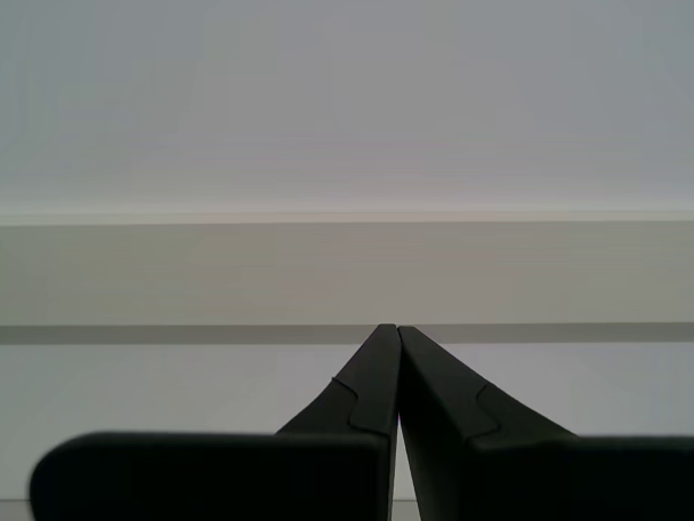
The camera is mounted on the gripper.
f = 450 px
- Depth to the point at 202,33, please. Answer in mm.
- Approximately 370 mm
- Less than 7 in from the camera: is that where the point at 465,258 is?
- Nope
